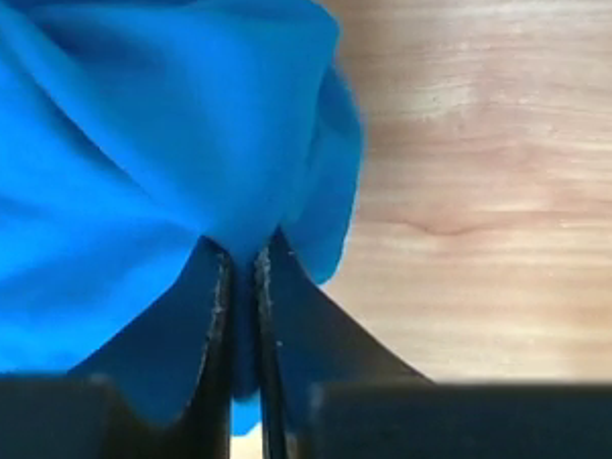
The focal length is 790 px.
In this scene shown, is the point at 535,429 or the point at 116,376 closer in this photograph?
the point at 535,429

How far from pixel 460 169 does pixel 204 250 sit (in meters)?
0.14

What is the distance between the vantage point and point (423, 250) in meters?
0.26

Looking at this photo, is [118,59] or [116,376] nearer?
[116,376]

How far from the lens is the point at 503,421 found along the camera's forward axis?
3.5cm

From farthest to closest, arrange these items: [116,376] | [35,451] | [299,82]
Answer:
[299,82], [116,376], [35,451]

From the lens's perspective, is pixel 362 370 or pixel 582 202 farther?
pixel 582 202

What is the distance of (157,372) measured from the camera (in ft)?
0.27

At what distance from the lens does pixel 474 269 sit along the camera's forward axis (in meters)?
0.27

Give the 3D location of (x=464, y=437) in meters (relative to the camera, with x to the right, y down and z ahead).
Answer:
(0.007, 0.009, 0.035)

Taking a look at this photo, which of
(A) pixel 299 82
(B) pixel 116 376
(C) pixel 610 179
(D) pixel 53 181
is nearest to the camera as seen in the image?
(B) pixel 116 376

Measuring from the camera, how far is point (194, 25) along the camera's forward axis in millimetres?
186

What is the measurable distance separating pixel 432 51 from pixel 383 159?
38mm

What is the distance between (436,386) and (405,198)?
0.723 feet

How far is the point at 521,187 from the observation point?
0.815 ft

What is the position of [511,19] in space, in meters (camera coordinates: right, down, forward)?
(0.058, -0.060, 0.222)

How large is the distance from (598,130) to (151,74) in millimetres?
133

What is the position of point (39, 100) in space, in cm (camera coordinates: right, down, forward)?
(-7.1, -3.4, 20.5)

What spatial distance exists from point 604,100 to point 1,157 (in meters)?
0.17

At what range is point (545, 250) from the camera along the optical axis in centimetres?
25.9

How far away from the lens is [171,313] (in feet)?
0.33

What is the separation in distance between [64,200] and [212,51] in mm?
63

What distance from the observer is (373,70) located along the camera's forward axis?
23.4 cm
